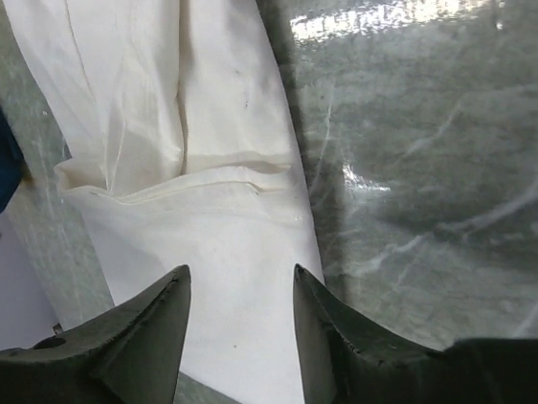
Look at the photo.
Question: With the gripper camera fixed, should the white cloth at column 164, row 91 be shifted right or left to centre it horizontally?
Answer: right

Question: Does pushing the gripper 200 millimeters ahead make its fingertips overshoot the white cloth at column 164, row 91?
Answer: yes

